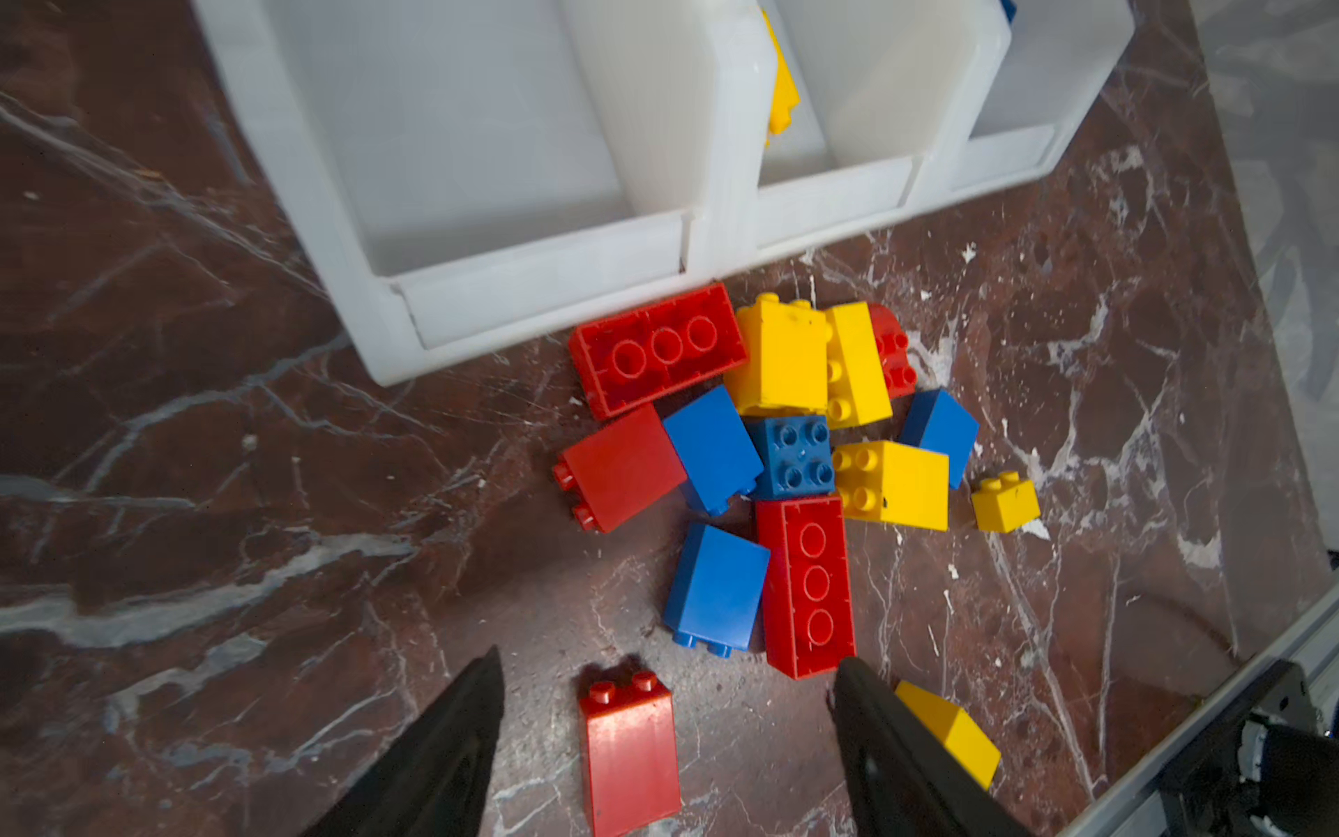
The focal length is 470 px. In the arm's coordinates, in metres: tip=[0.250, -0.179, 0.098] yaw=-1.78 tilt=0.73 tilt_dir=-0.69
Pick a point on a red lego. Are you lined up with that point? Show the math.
Red lego: pixel (644, 353)
Going straight down, the gripper lands at: (570, 601)
Error right in the image ≈ 0.020 m
Error up in the image ≈ 0.085 m
Image right, in the arm's axes = (cos(yaw), sin(yaw)) = (cos(-1.78), sin(-1.78)) = (-0.208, -0.978)
Image up, in the arm's axes = (-sin(yaw), cos(yaw)) = (0.978, -0.208)
Move = error right × image right + error up × image up = 0.020 × (-0.208, -0.978) + 0.085 × (0.978, -0.208) = (0.079, -0.037) m
New position = tip + move = (0.250, -0.179) + (0.079, -0.037) = (0.329, -0.216) m
Distance to move = √(0.079² + (-0.037)²) = 0.087 m
Lined up (within 0.02 m)? 0.087 ≥ 0.02, so no
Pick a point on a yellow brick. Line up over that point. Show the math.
Yellow brick: pixel (858, 390)
Going straight down, the gripper lands at: (570, 601)
Error right in the image ≈ 0.113 m
Error up in the image ≈ 0.076 m
Image right, in the arm's axes = (cos(yaw), sin(yaw)) = (cos(-1.78), sin(-1.78)) = (-0.208, -0.978)
Image up, in the arm's axes = (-sin(yaw), cos(yaw)) = (0.978, -0.208)
Move = error right × image right + error up × image up = 0.113 × (-0.208, -0.978) + 0.076 × (0.978, -0.208) = (0.051, -0.126) m
New position = tip + move = (0.250, -0.179) + (0.051, -0.126) = (0.301, -0.305) m
Distance to move = √(0.051² + (-0.126)²) = 0.136 m
Lined up before moving (within 0.02 m)? 0.136 ≥ 0.02, so no
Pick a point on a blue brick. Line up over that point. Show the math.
Blue brick: pixel (708, 434)
Going straight down, the gripper lands at: (570, 601)
Error right in the image ≈ 0.050 m
Error up in the image ≈ 0.059 m
Image right, in the arm's axes = (cos(yaw), sin(yaw)) = (cos(-1.78), sin(-1.78)) = (-0.208, -0.978)
Image up, in the arm's axes = (-sin(yaw), cos(yaw)) = (0.978, -0.208)
Move = error right × image right + error up × image up = 0.050 × (-0.208, -0.978) + 0.059 × (0.978, -0.208) = (0.047, -0.061) m
New position = tip + move = (0.250, -0.179) + (0.047, -0.061) = (0.297, -0.240) m
Distance to move = √(0.047² + (-0.061)²) = 0.077 m
Lined up before moving (within 0.02 m)? 0.077 ≥ 0.02, so no
